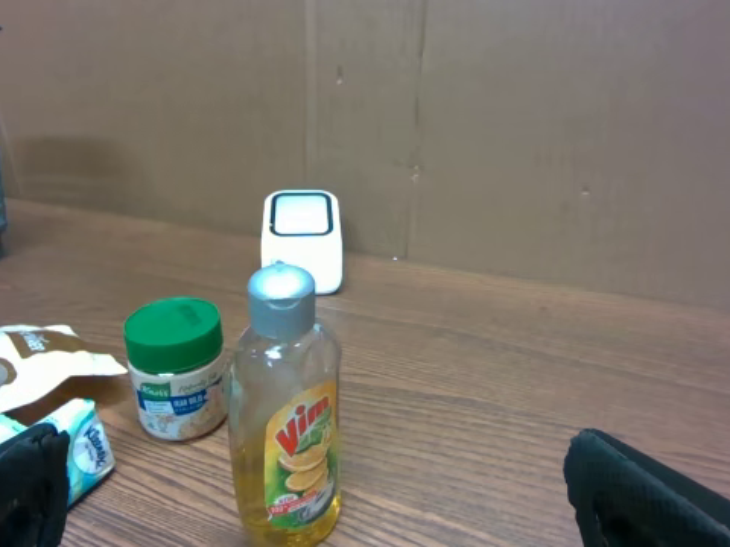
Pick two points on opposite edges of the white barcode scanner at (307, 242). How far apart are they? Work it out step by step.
True span ≈ 8.8 cm
Edges: (262, 242), (341, 242)
Apparent span = 341 − 262 = 79 px
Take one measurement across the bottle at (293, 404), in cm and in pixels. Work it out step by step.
True span ≈ 5.4 cm
Edges: (228, 404), (336, 404)
Apparent span = 336 − 228 = 108 px
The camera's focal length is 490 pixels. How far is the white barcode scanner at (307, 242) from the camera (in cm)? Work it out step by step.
Depth = focal length × true span / apparent span = 490 × 8.8 / 79 = 54.6 cm
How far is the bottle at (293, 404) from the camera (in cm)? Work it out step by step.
Depth = focal length × true span / apparent span = 490 × 5.4 / 108 = 24.5 cm
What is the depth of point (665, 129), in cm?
48.6
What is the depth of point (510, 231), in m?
0.587
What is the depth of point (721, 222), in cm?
49.6
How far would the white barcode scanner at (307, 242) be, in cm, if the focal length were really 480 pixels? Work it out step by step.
Depth = focal length × true span / apparent span = 480 × 8.8 / 79 = 53.5 cm
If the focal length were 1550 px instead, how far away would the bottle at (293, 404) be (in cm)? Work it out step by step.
Depth = focal length × true span / apparent span = 1550 × 5.4 / 108 = 77.5 cm
